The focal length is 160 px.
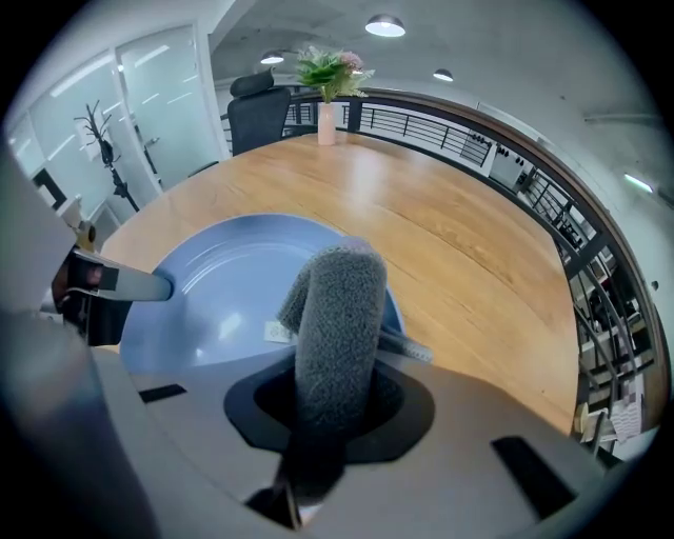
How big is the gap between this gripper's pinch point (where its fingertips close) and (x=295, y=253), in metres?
0.093

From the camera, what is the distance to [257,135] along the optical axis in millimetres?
821

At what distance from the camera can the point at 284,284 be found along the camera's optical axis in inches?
5.80

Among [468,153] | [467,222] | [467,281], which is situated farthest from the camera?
[468,153]

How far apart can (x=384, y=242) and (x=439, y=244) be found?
81 mm

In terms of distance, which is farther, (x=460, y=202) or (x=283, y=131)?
(x=283, y=131)

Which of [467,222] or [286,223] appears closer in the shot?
[286,223]

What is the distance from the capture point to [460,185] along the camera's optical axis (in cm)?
33.0

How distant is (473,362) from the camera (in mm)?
109

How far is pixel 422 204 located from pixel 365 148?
0.330 meters

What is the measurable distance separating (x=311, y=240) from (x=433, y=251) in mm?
153

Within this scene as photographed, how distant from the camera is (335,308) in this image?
2.57 inches

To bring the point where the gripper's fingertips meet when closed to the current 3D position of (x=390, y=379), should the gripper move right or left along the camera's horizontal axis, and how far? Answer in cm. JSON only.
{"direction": "right", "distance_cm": 3.1}

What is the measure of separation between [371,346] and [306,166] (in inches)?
14.78

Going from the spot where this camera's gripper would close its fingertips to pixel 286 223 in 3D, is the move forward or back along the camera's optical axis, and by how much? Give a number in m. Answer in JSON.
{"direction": "forward", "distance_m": 0.052}

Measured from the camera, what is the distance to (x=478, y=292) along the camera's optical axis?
0.153 metres

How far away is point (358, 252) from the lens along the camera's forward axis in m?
0.071

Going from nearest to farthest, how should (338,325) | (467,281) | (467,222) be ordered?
(338,325) < (467,281) < (467,222)

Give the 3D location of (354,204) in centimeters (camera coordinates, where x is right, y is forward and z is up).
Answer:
(2.7, 23.4, 9.6)

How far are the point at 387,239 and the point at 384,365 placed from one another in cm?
15.5

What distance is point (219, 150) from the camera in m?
1.637

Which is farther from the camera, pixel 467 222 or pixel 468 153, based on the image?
pixel 468 153

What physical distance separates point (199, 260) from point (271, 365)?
15.5cm

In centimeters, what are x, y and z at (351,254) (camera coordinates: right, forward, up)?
(0.7, 7.0, 0.6)

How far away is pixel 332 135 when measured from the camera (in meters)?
0.426

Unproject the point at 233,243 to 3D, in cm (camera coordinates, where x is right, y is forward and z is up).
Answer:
(-11.4, 15.8, 2.6)

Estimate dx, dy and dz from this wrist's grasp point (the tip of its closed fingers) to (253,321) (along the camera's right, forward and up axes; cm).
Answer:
(-6.8, 2.3, 0.4)
